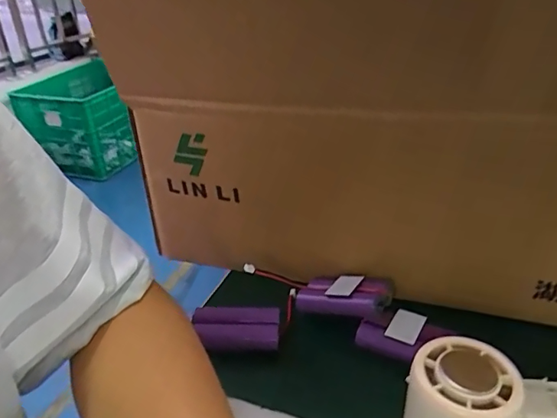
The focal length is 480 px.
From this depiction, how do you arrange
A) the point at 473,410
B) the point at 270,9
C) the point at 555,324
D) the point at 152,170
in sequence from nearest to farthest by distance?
the point at 473,410 < the point at 270,9 < the point at 555,324 < the point at 152,170

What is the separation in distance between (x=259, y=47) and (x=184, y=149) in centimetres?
10.7

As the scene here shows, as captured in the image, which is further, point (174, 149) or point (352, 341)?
point (174, 149)

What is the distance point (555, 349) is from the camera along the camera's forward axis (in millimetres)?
364

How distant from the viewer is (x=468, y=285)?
0.35 metres

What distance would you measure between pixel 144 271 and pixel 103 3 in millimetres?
180

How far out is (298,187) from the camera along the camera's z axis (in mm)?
350

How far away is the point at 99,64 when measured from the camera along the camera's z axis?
261.4 centimetres

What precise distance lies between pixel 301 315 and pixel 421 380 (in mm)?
123

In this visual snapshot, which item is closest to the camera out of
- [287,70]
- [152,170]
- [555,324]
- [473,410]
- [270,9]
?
[473,410]

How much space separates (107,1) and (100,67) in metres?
2.54

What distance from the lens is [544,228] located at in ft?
0.99

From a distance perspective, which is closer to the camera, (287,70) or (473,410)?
(473,410)

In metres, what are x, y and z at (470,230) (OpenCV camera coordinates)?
(0.124, 0.014, 0.311)

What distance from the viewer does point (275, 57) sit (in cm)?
31.0

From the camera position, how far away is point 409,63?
264 millimetres

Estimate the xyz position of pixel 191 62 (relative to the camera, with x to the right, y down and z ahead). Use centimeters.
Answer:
(-6.1, -10.2, 33.6)

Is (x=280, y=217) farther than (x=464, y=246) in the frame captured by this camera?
Yes

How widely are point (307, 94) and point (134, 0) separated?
0.419ft

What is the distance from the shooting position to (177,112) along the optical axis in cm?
35.5

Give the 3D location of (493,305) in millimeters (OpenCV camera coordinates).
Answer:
(159, 72, 357)

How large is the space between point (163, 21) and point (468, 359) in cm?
28.2

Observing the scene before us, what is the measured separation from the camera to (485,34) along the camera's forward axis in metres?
0.23
